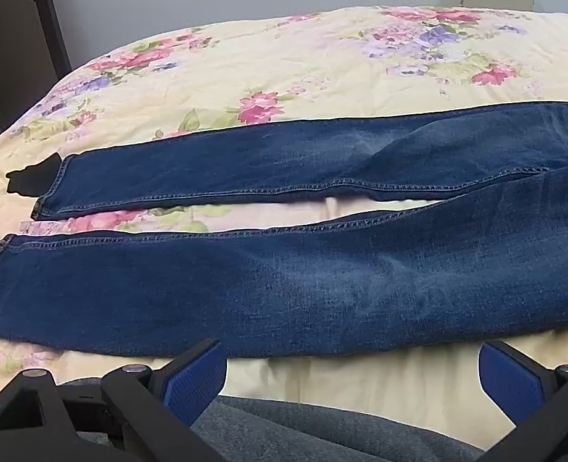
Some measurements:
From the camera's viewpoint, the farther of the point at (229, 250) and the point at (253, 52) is the point at (253, 52).
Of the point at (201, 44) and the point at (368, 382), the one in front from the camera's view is the point at (368, 382).
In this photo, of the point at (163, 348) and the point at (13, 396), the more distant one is the point at (163, 348).
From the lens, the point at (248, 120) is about 733 mm away.
